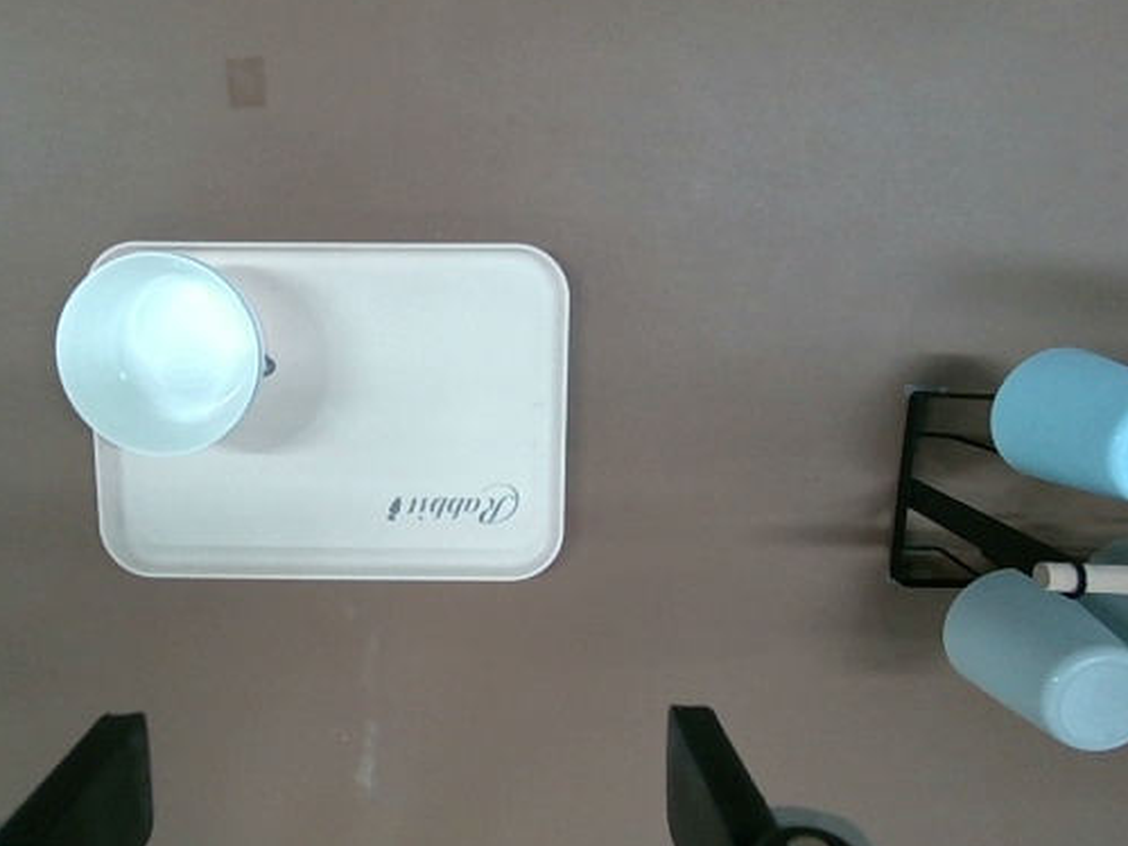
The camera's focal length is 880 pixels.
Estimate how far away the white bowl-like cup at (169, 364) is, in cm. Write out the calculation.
Actual size ≈ 11.9 cm
Opposite edges: (84, 279), (231, 426)
Size in pixels = √((231 − 84)² + (426 − 279)²) = 208 px
Distance from the camera = focal length × actual size / size in pixels = 880 × 11.9 / 208 = 50.3 cm
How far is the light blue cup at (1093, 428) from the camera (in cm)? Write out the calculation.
Actual size ≈ 6.5 cm
Opposite edges: (1079, 486), (1111, 361)
Size in pixels = √((1111 − 1079)² + (486 − 361)²) = 129 px
Distance from the camera = focal length × actual size / size in pixels = 880 × 6.5 / 129 = 44.3 cm
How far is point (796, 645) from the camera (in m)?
0.600
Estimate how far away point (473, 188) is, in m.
0.552
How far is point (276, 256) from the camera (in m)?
0.557
